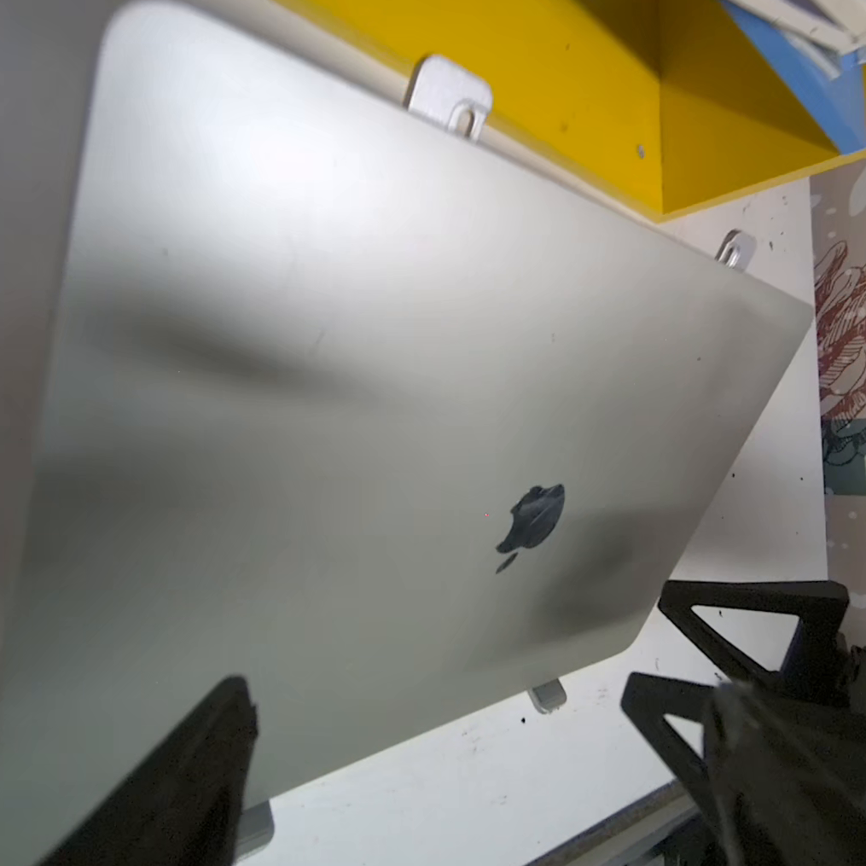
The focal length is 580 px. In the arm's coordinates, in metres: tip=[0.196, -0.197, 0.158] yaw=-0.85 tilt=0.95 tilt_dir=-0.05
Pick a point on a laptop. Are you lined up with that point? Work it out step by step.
Laptop: pixel (407, 389)
Spot straight below the gripper: (268, 617)
Offset right in the picture ≈ 0.017 m
Offset up in the picture ≈ 0.056 m
Picture right, in the arm's axes = (cos(yaw), sin(yaw)) = (cos(-0.85), sin(-0.85)) = (0.660, -0.751)
Picture up, in the arm's axes = (-sin(yaw), cos(yaw)) = (0.751, 0.660)
Move = offset right × picture right + offset up × picture up = 0.017 × (0.660, -0.751) + 0.056 × (0.751, 0.660) = (0.053, 0.024) m
Target = tip + move = (0.196, -0.197) + (0.053, 0.024) = (0.249, -0.173) m
Length of the move = √(0.053² + 0.024²) = 0.058 m
Lined up (within 0.02 m)? 0.058 ≥ 0.02, so no
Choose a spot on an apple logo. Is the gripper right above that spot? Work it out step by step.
Apple logo: pixel (537, 510)
Spot straight below the gripper: (268, 617)
Offset right in the picture ≈ 0.093 m
Offset up in the picture ≈ 0.023 m
Picture right, in the arm's axes = (cos(yaw), sin(yaw)) = (cos(-0.85), sin(-0.85)) = (0.660, -0.751)
Picture up, in the arm's axes = (-sin(yaw), cos(yaw)) = (0.751, 0.660)
Move = offset right × picture right + offset up × picture up = 0.093 × (0.660, -0.751) + 0.023 × (0.751, 0.660) = (0.079, -0.055) m
Target = tip + move = (0.196, -0.197) + (0.079, -0.055) = (0.275, -0.252) m
Length of the move = √(0.079² + (-0.055)²) = 0.096 m
Lined up (within 0.02 m)? 0.096 ≥ 0.02, so no
